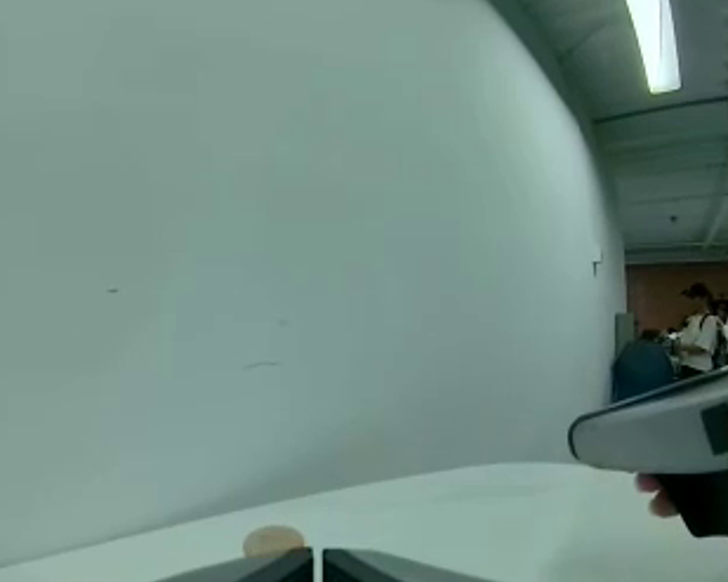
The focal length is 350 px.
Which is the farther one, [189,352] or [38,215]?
[189,352]

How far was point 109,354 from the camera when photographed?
0.27 meters

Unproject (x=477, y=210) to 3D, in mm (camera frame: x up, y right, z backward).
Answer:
(180, 248, -794)

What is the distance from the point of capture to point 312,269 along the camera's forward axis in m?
0.45

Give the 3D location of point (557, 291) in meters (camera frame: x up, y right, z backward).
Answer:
(0.019, 0.669, -1.199)

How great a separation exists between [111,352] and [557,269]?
4.330 ft

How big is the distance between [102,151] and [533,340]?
3.472 feet

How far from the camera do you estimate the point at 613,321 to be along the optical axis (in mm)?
2191

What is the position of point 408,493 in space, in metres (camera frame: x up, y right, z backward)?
(-0.245, 0.061, -0.390)

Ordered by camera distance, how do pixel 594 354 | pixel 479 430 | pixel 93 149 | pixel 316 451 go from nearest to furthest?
pixel 93 149
pixel 316 451
pixel 479 430
pixel 594 354

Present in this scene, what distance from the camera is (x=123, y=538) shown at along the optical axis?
238 millimetres

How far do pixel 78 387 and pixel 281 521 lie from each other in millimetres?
245

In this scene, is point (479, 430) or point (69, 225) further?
point (479, 430)

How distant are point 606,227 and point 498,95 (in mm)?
1658

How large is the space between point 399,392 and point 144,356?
14.98 inches

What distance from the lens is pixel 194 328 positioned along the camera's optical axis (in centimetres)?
33.0

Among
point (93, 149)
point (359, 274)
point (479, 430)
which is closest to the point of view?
point (93, 149)

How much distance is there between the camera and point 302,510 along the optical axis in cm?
34.2

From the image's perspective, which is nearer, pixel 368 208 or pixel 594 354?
pixel 368 208

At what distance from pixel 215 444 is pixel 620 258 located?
125.52 inches

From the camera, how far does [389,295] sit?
21.73 inches

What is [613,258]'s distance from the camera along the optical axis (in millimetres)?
2297

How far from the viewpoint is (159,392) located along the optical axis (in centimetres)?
29.4
